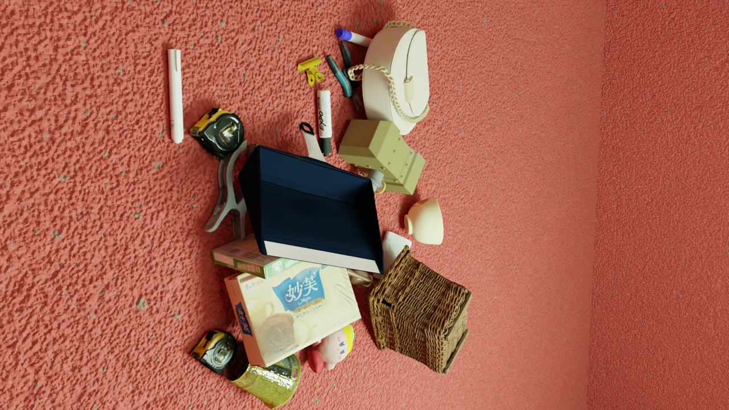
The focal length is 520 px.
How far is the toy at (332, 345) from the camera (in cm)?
107.7
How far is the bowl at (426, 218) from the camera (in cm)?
126.7
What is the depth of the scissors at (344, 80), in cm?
104.0
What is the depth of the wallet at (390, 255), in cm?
123.2
